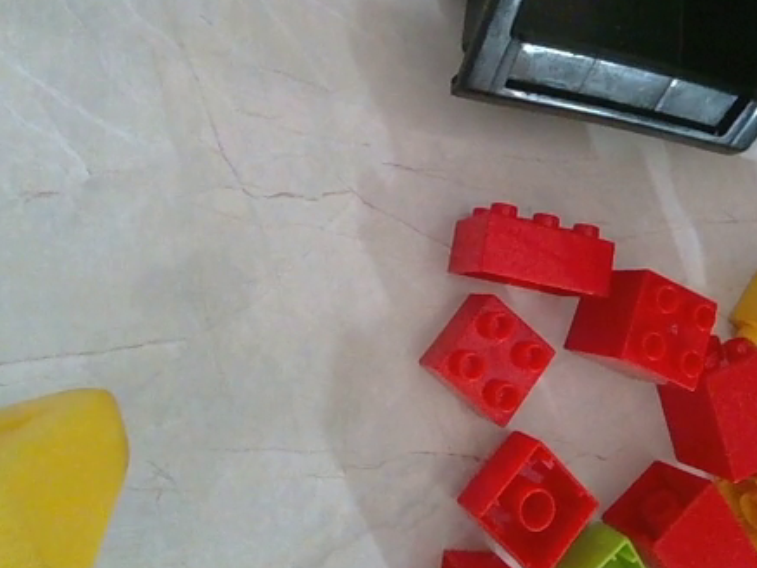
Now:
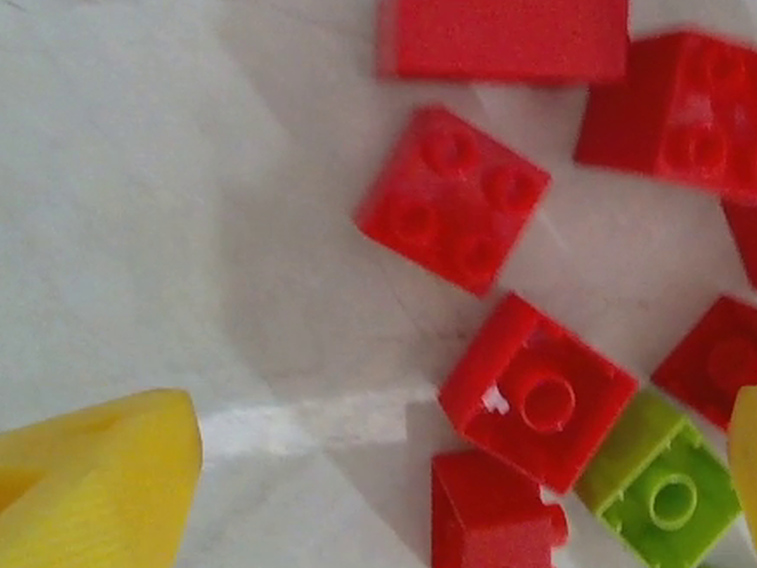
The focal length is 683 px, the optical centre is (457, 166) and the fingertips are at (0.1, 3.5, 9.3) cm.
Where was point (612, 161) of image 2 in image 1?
[591, 349]
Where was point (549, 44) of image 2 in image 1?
[565, 267]
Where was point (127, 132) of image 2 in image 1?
[293, 280]
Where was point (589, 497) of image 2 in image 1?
out of view
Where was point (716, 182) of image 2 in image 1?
[657, 370]
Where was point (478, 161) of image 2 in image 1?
[512, 334]
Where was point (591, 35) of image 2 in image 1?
[590, 265]
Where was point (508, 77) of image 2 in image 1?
[535, 284]
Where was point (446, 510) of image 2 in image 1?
out of view
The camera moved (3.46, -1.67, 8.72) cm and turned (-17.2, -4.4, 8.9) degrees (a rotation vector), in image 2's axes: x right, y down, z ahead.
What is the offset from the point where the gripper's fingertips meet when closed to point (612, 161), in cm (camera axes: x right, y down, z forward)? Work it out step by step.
Same point in image 1: (591, 349)
Lens distortion: small
With the camera's turn undone = (591, 349) rotated by (17.2, 4.4, -8.9) degrees = (653, 115)
Disparity in y = 115 - 161 = -46 px
Pixels from centre = 115 - 166 = -51 px
Depth = (focal length * move down - pixels from centre * move ahead) / disparity = (683 * (-1.67) - (-51) * 8.72) / (-46) = (-1140.61 - (-444.72)) / (-46) = -695.89 / (-46) = 15.1 cm
Right of the camera = (x - centre x) * depth / focal length = (612 - 457) * 15.1 / 683 = 3.4 cm
Down from the camera = (y - centre y) * depth / focal length = (161 - 166) * 15.1 / 683 = -0.1 cm
From the fingertips = (right, down, depth) - fingertips = (3.4, -0.1, 15.1) - (0.1, 3.5, 9.3) = (3.3, -3.6, 5.8) cm
Would the fingertips close on that exact spot? no
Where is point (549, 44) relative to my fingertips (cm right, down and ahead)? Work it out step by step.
Same point in image 1: (565, 267)
Lens distortion: small
With the camera's turn undone = (565, 267) rotated by (17.2, 4.4, -8.9) degrees = (619, 38)
Disparity in x = 619 - 549 = 70 px
Pixels from centre = 619 - 457 = 162 px
Depth = (focal length * move right - pixels from centre * move ahead) / disparity = (683 * 3.46 - 162 * 8.72) / 70 = (2363.18 - 1412.64) / 70 = 950.54 / 70 = 13.6 cm
Right of the camera = (x - centre x) * depth / focal length = (549 - 457) * 13.6 / 683 = 1.8 cm
Down from the camera = (y - centre y) * depth / focal length = (44 - 166) * 13.6 / 683 = -2.4 cm
From the fingertips = (right, down, depth) - fingertips = (1.8, -2.4, 13.6) - (0.1, 3.5, 9.3) = (1.7, -5.9, 4.3) cm
Would the fingertips close on that exact spot? no
